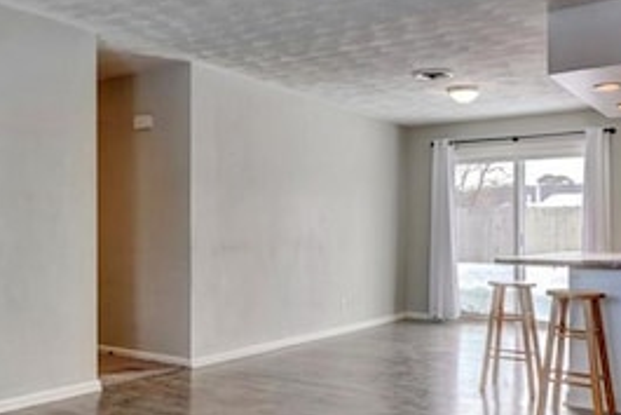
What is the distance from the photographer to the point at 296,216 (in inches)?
278

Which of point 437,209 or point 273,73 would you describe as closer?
point 273,73

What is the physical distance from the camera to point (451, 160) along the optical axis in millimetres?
8745

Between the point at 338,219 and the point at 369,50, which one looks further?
the point at 338,219

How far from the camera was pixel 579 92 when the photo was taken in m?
4.88

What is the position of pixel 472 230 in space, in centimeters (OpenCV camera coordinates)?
(207, 31, 876)

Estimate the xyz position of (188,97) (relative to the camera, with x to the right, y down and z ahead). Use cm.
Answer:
(-105, -94, 573)

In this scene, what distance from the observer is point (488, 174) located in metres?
8.71

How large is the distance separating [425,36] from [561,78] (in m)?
1.03

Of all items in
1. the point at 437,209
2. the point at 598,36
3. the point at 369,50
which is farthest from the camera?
the point at 437,209

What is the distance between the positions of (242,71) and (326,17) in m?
1.71

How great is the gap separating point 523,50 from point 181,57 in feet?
8.94

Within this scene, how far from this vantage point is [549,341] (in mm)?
4505

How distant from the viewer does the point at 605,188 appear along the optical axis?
758 cm

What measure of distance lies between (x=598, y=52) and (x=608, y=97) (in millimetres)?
912

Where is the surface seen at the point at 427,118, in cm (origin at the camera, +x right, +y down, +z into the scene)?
(146, -112, 858)

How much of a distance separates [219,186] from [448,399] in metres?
2.71

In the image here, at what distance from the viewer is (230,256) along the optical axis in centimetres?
616

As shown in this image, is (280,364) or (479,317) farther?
(479,317)

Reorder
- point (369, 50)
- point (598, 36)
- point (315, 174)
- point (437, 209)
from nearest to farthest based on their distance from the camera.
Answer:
point (598, 36) < point (369, 50) < point (315, 174) < point (437, 209)

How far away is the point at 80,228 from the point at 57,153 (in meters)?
0.55

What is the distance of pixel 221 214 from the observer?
604 centimetres

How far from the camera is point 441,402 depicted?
4.57 meters
